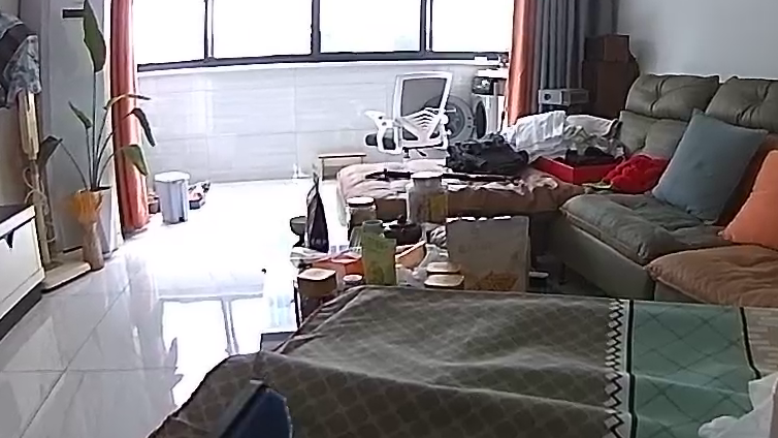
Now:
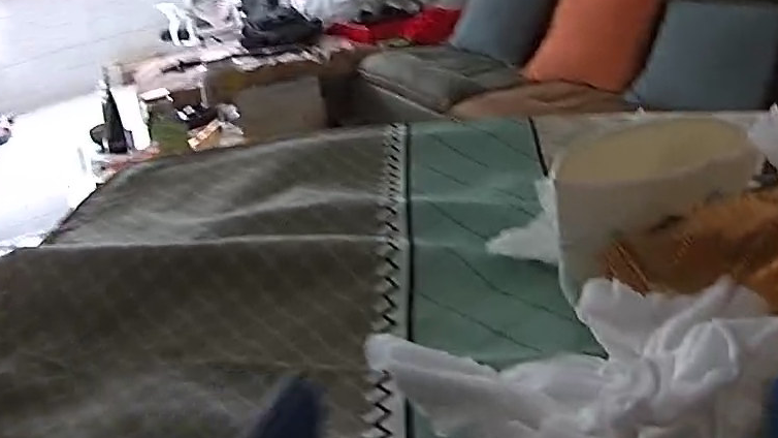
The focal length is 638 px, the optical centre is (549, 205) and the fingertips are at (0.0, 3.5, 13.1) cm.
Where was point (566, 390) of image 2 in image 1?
out of view
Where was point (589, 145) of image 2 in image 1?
out of view
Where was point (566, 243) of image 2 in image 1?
out of view
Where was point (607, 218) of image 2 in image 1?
out of view
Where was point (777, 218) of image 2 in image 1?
out of view
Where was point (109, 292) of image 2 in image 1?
[353, 415]
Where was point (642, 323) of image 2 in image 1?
out of view
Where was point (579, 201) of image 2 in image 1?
out of view
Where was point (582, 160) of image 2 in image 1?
out of view
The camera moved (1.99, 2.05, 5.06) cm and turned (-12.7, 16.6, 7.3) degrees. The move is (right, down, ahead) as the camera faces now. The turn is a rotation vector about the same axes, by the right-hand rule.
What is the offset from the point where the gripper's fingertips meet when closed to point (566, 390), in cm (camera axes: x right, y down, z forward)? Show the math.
Same point in image 1: out of view, so can't triangulate
Depth: about 13.4 cm
Right of the camera = (x - centre x) * depth / focal length = (566 - 549) * 13.4 / 638 = 0.4 cm
Down from the camera = (y - centre y) * depth / focal length = (390 - 205) * 13.4 / 638 = 3.9 cm
Offset = (right, down, depth) - fingertips = (0.4, 3.9, 13.4) - (0.0, 3.5, 13.1) = (0.4, 0.4, 0.3) cm
If I closed now, would that point be between the fingertips? yes
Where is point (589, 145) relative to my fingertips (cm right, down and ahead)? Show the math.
Same point in image 1: out of view, so can't triangulate
Depth: about 21.9 cm
Right of the camera = (x - centre x) * depth / focal length = (589 - 549) * 21.9 / 638 = 1.4 cm
Down from the camera = (y - centre y) * depth / focal length = (145 - 205) * 21.9 / 638 = -2.1 cm
Offset = (right, down, depth) - fingertips = (1.4, -2.1, 21.9) - (0.0, 3.5, 13.1) = (1.4, -5.6, 8.8) cm
If I closed now, would that point be between the fingertips? no
